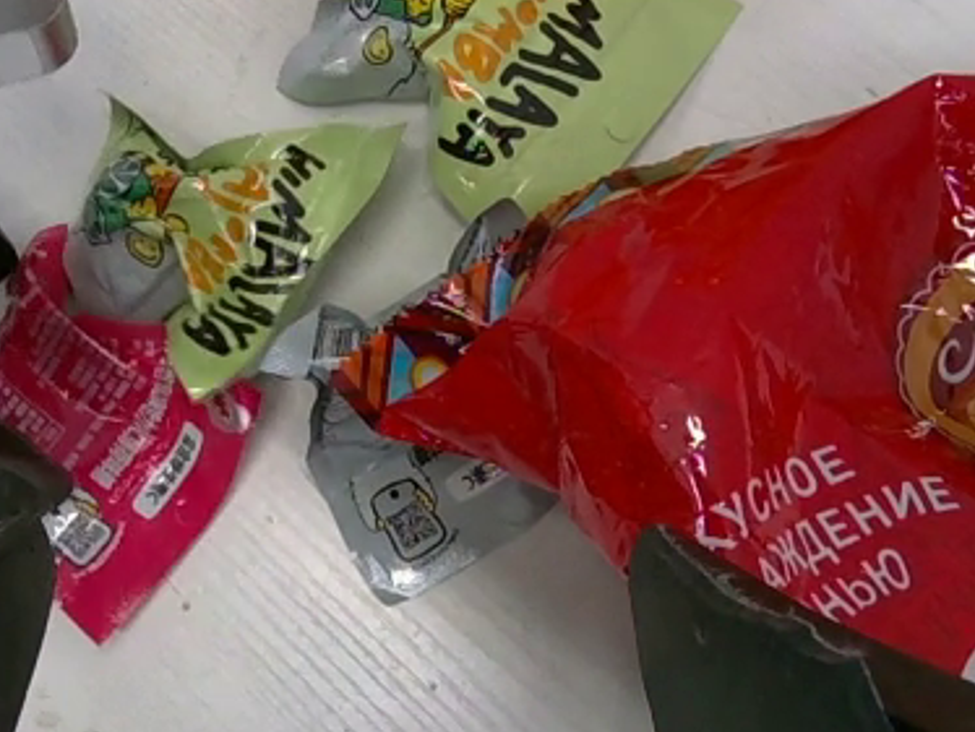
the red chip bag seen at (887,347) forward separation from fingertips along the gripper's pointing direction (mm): 50
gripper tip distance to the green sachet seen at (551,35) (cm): 16.0
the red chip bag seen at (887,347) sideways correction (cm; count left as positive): -9.9
